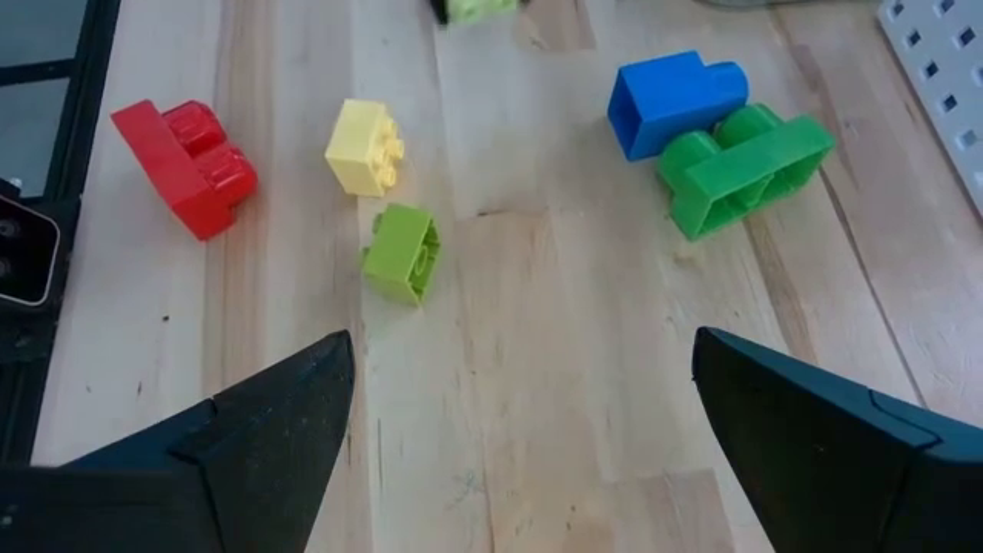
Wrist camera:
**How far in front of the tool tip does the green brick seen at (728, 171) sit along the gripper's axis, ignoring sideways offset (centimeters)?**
around 11.0 cm

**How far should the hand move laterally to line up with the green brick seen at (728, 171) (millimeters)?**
right: 87 mm

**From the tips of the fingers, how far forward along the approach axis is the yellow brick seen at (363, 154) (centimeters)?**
around 12.4 cm

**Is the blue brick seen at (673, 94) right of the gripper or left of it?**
right

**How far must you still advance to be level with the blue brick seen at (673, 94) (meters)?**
around 0.139 m

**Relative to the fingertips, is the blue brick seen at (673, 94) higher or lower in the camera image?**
higher

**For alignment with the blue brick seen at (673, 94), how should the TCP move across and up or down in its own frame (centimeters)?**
right: 7.0 cm, then up: 5.2 cm

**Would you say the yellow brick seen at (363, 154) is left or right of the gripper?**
left

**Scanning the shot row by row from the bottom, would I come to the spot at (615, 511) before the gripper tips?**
yes

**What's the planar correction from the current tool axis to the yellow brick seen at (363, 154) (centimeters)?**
left: 6.6 cm, then up: 2.8 cm

